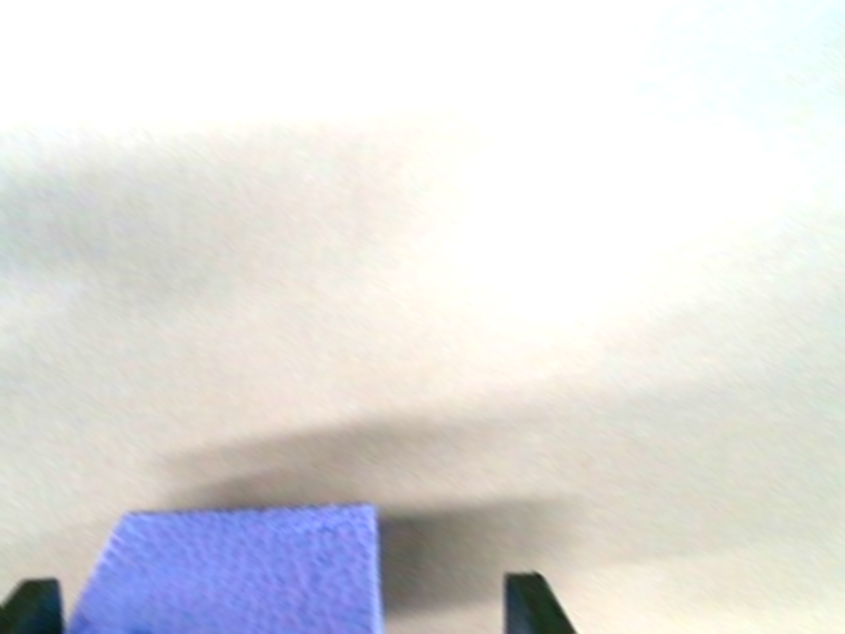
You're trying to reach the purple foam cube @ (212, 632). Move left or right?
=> From the hand's current position, the purple foam cube @ (212, 632) is to the left.
